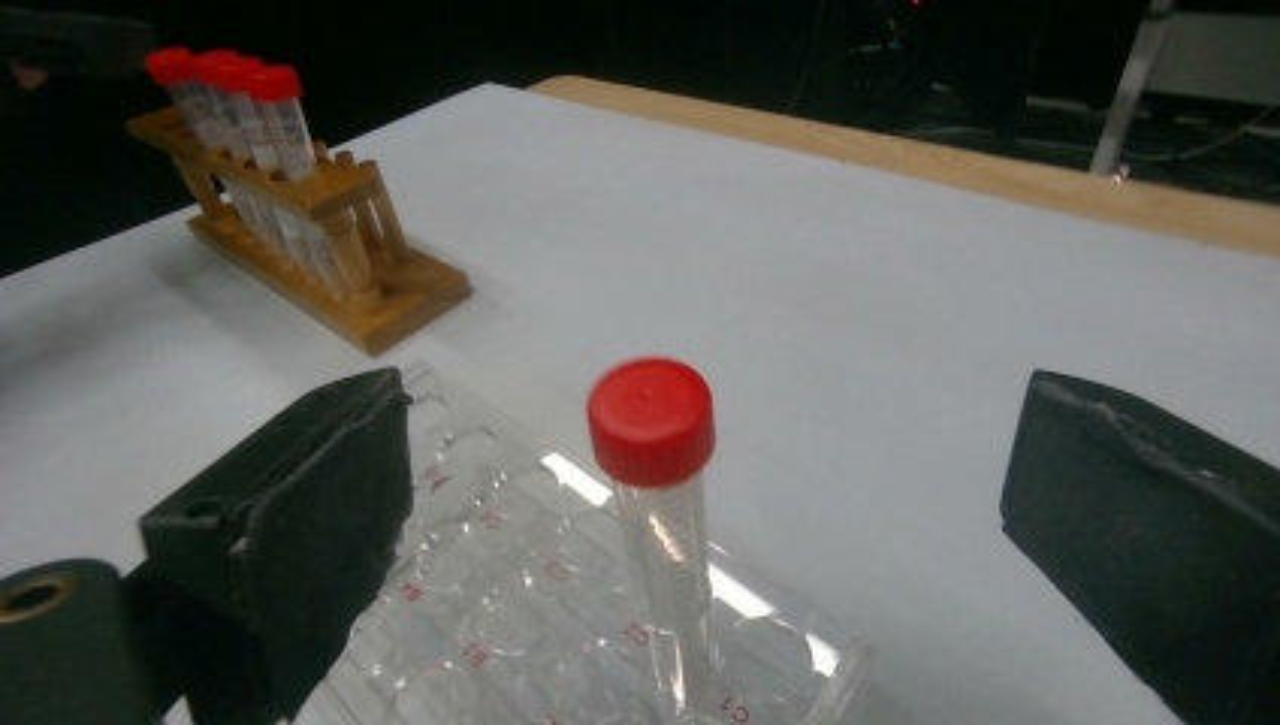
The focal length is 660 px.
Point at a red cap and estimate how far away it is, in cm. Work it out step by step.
Pixel: (650, 397)
Opposite edges: (652, 360), (652, 484)
Size in pixels = 484 - 360 = 124 px
Physical size ≈ 2.1 cm
Depth = focal length × physical size / size in pixels = 660 × 2.1 / 124 = 11.2 cm
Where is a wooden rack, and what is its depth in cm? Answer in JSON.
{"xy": [403, 288], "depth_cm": 35.5}
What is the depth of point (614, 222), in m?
0.415
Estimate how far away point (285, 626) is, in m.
0.062
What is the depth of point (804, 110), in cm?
160.5
